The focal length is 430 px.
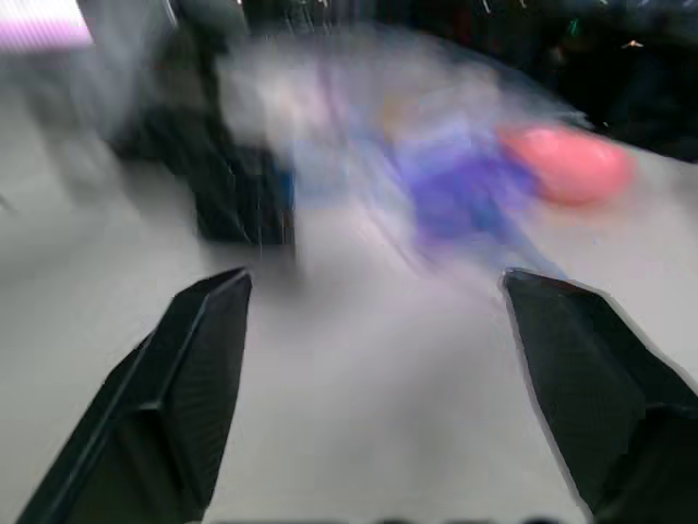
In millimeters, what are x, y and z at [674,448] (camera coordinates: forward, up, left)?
(58, -25, -45)

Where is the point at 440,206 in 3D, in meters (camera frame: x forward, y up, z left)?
(0.346, 0.044, -0.077)

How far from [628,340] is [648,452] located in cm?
1.6

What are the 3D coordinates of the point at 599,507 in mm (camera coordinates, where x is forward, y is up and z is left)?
(68, -39, -40)

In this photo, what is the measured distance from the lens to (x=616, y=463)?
0.209ft

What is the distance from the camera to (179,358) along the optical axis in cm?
6.4

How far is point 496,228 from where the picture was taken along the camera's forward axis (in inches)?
14.36

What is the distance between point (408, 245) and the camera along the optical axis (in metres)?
0.37

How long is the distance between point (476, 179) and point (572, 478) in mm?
313

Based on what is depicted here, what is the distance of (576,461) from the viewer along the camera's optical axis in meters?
0.07

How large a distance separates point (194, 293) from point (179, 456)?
2.8 centimetres

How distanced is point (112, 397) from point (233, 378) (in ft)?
0.10

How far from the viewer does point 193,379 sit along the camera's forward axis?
0.07 meters

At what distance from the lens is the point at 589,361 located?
0.221ft

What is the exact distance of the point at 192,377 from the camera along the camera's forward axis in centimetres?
6.6

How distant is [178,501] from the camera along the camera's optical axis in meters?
0.07
